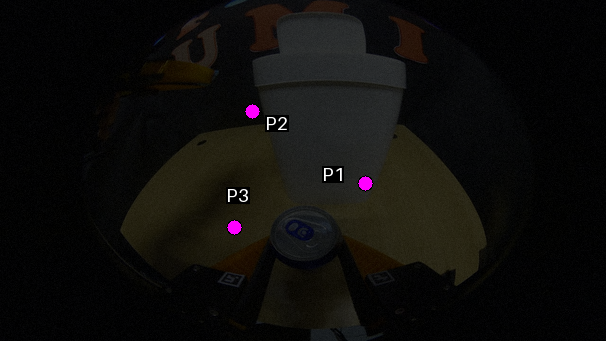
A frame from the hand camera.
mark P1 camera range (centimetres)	24.6
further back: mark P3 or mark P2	mark P2
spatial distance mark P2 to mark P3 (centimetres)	52.1
